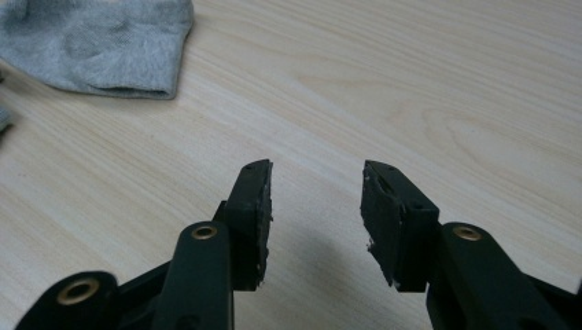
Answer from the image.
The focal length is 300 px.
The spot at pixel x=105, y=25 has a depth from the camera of 166 millimetres.
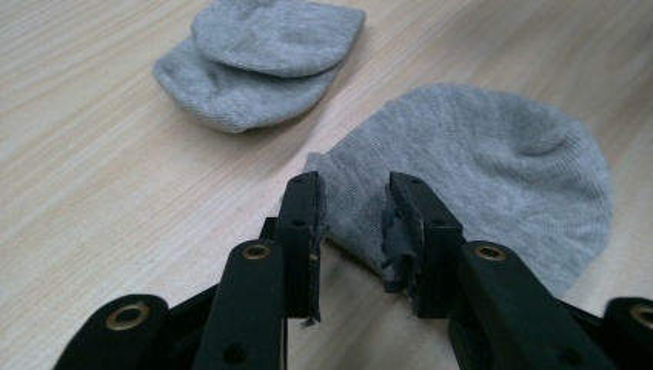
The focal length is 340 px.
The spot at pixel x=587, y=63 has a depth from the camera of 153 millimetres.
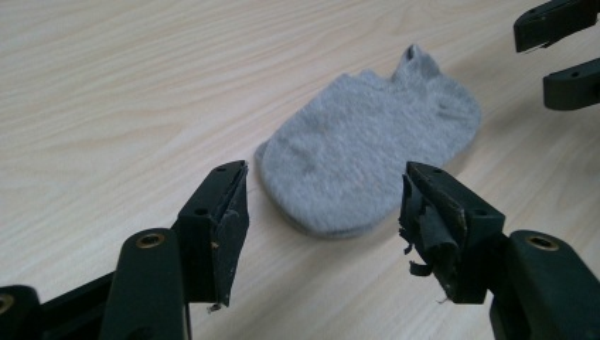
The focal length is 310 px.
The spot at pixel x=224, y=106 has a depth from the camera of 193 millimetres.
